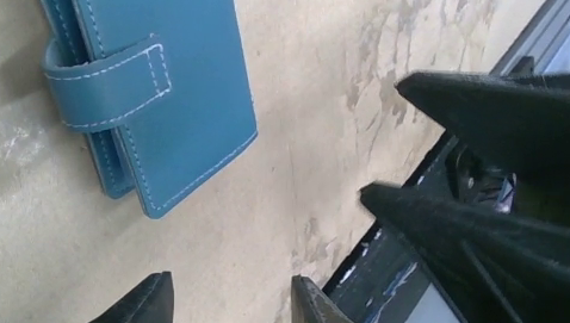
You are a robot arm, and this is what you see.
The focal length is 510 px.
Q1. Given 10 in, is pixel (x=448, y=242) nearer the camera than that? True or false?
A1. true

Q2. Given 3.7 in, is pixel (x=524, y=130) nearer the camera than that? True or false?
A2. false

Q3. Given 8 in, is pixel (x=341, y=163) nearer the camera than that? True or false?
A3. false

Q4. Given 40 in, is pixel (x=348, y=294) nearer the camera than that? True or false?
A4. true

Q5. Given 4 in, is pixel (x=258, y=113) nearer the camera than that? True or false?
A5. false

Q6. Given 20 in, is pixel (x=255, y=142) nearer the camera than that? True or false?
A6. true

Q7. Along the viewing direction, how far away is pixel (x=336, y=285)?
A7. 14.1 in, roughly.

